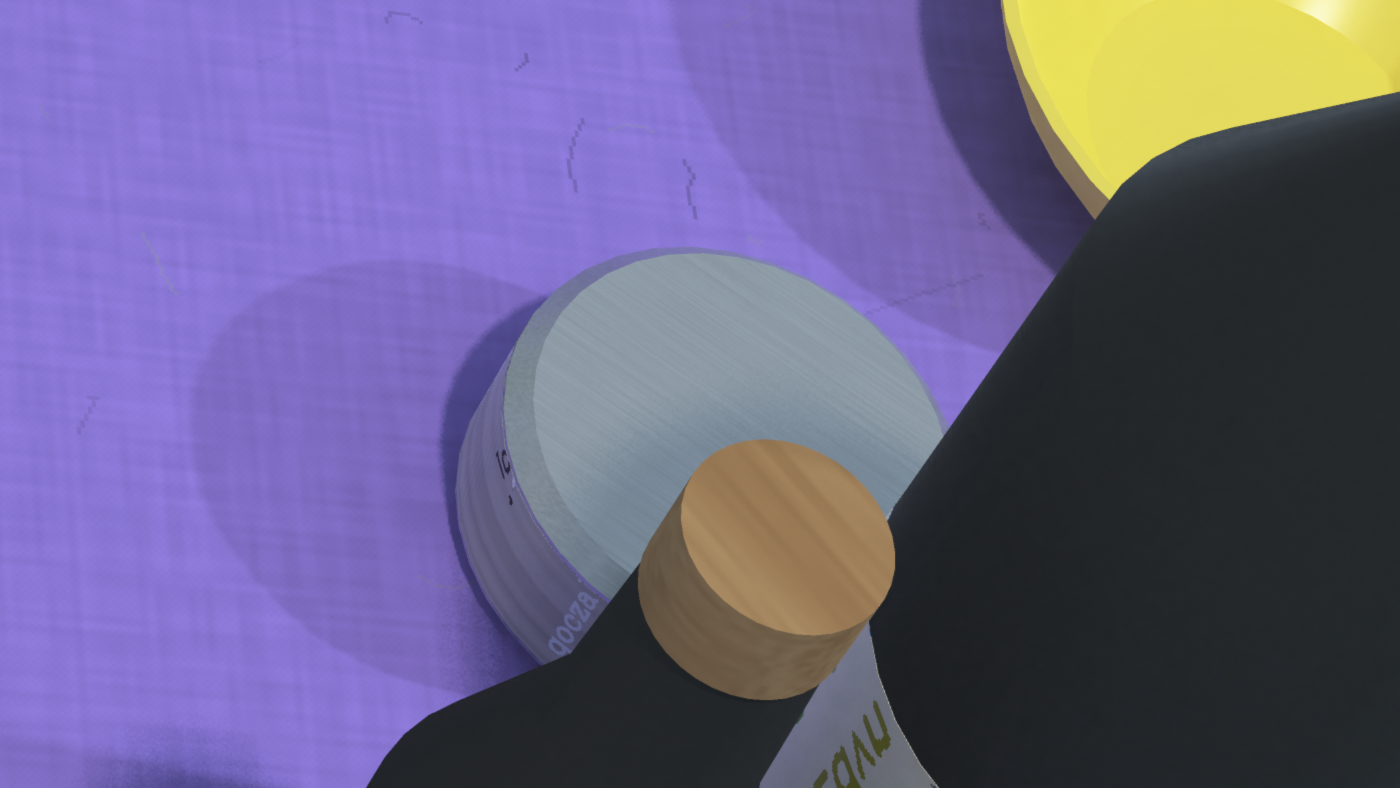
Q: What is the true 3D distance from the spot at (1250,307) to the spot at (901,446)?
A: about 25.9 centimeters
Q: What's the camera depth reading for the spot at (901,446)?
A: about 107.8 centimeters
Q: Which is at a greater distance from the camera, the spot at (1025,297) or the spot at (1250,307)?
A: the spot at (1025,297)
Q: Please tell me the depth of the spot at (1147,60) as seen from the camera.
A: about 119.1 centimeters
Q: depth of the spot at (1256,498)
A: about 82.4 centimeters
Q: Has the spot at (701,298) got more than 300 centimeters of space between it and the camera?
A: no
